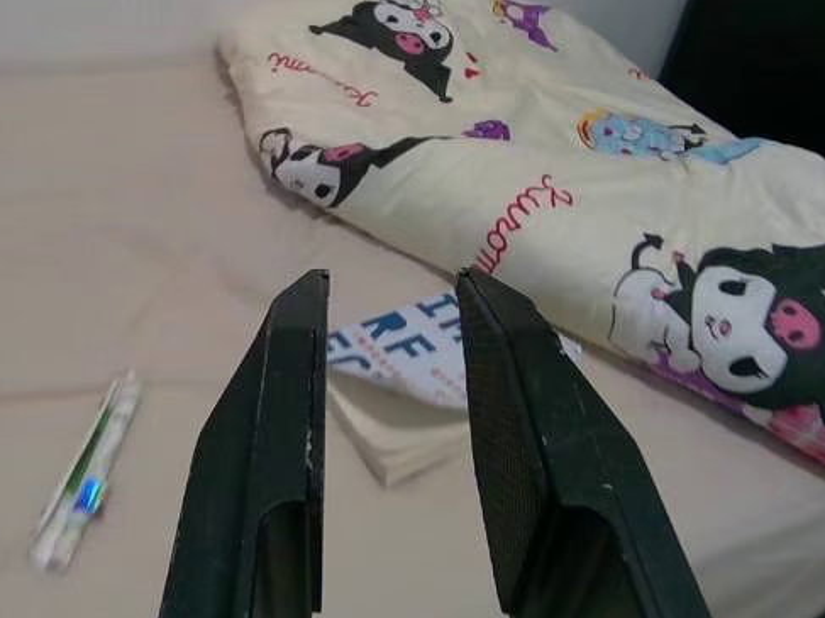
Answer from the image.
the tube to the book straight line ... 281 mm.
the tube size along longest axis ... 146 mm.
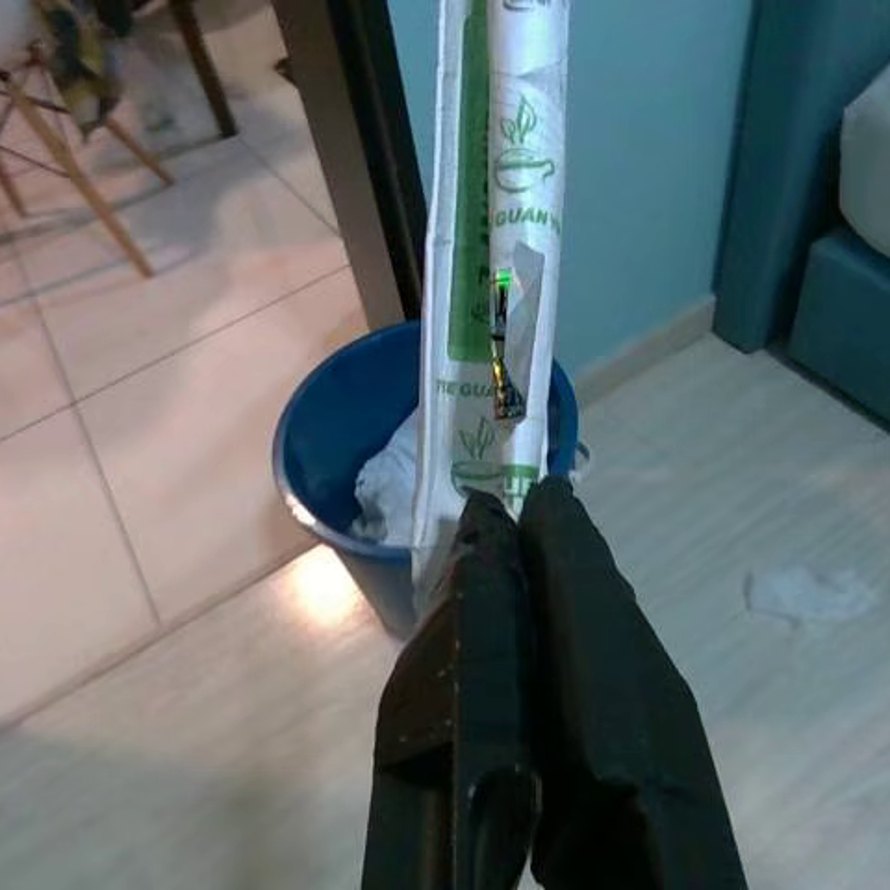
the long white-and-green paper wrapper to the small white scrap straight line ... 837 mm.
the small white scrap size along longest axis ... 136 mm.
